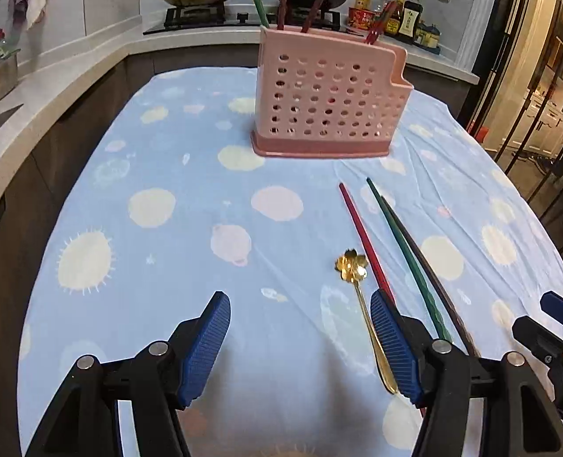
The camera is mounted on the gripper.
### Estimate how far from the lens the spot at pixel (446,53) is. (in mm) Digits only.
905

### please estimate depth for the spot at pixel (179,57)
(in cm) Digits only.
64.3

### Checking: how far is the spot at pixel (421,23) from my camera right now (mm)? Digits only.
898

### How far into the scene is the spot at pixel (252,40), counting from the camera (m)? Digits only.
0.642

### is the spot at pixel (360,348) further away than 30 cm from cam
no

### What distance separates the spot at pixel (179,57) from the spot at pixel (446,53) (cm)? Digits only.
115.2

